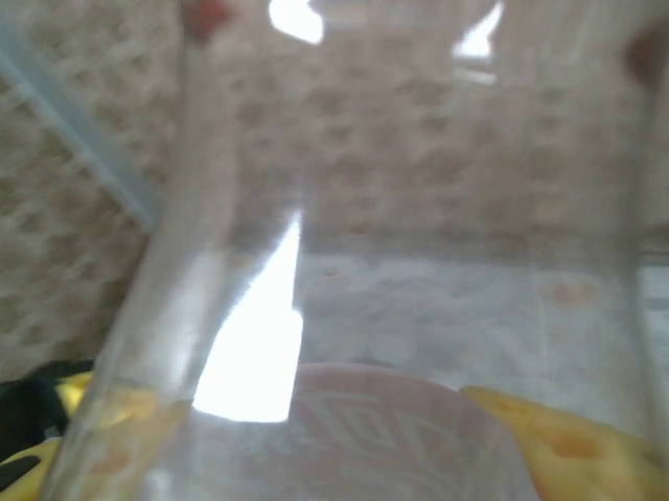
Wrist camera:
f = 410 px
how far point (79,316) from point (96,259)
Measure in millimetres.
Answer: 114 mm.
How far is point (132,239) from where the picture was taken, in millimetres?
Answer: 868 mm.
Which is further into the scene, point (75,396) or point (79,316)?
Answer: Point (79,316).
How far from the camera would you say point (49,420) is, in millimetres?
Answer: 240 mm.
